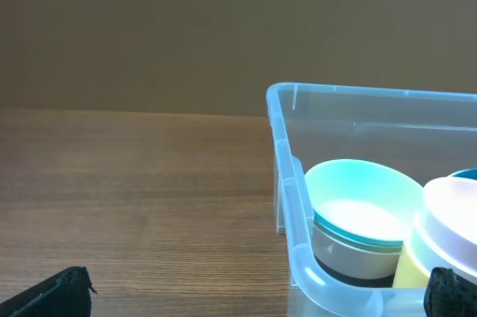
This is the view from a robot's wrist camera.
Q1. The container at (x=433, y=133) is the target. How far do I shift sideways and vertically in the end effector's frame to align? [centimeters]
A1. 19.6 cm right, then 7.3 cm down

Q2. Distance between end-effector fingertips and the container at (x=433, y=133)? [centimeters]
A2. 36.4 cm

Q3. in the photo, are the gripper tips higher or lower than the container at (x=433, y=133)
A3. lower

